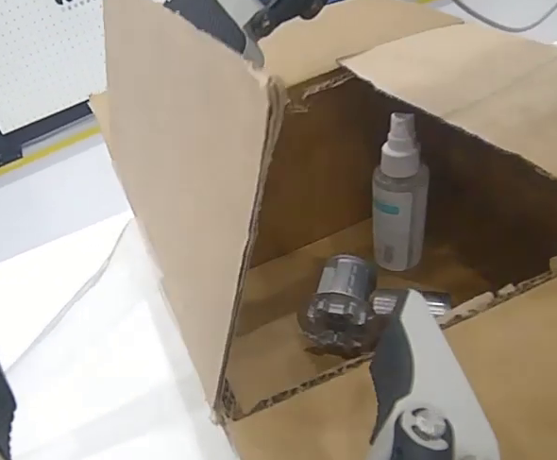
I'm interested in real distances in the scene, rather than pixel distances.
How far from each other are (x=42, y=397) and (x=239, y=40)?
0.34 m

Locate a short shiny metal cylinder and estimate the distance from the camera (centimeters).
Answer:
(340,306), 32.9 centimeters

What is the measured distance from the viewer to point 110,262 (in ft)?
1.60

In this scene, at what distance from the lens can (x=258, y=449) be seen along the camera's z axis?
149 millimetres

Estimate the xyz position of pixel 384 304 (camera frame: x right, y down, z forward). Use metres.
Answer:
(0.075, 0.054, 0.343)

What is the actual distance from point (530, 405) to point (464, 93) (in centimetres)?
21.7

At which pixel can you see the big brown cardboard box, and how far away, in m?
(306, 179), 0.411 m

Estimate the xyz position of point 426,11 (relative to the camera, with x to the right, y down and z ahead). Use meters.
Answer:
(0.121, -0.183, 0.425)

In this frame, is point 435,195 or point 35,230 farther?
point 35,230

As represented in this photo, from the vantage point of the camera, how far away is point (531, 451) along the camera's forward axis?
140mm

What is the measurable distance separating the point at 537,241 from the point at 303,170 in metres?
0.18

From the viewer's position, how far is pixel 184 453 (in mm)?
312

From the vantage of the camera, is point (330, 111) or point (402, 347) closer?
point (402, 347)

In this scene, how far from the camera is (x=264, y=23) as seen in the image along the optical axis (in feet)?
0.63

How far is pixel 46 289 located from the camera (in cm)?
46.5

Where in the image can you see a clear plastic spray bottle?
(397, 207)

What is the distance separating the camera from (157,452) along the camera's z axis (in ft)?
1.03

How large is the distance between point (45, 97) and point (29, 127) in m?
0.18

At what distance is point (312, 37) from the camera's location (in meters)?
0.42

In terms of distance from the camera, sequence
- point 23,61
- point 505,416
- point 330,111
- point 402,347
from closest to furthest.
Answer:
point 402,347 < point 505,416 < point 330,111 < point 23,61
